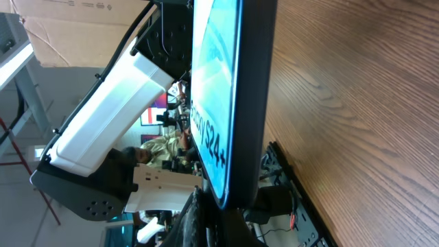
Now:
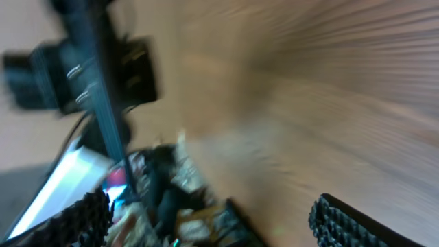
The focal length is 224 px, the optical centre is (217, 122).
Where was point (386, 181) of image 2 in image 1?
out of view
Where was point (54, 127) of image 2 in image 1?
[109, 33]
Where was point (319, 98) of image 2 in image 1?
out of view
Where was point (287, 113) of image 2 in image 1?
[393, 56]
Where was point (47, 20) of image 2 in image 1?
out of view
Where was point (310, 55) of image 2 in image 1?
out of view
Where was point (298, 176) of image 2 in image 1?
[376, 137]
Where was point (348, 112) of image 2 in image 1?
out of view
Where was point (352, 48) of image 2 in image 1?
out of view
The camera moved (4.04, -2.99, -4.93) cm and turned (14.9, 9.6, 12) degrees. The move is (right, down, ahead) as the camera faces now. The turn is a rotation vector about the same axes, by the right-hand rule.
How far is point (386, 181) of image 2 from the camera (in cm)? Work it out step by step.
In image 1: out of view, so can't triangulate
Estimated depth ≈ 26.2 cm
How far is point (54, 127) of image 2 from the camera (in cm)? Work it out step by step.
In image 1: (109, 33)
Lens distortion: small
With the camera's turn undone = (109, 33) rotated by (-14.9, -9.6, -12) degrees = (55, 118)
Shift in y = 118 - 127 = -9 px, too small to triangulate
Estimated depth ≈ 76.0 cm
